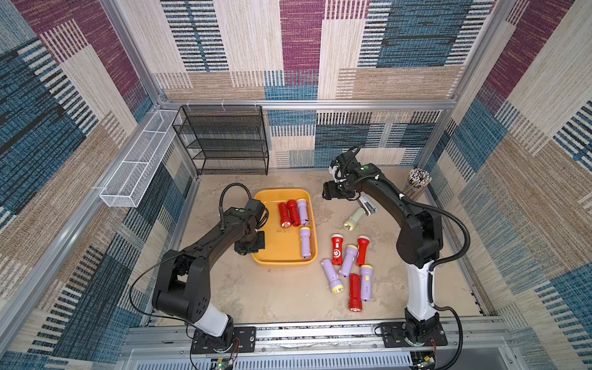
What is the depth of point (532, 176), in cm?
65.7
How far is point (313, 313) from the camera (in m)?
0.799
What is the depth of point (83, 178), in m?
0.622
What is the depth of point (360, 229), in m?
0.989
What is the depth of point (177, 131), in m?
0.894
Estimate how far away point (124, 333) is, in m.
0.756
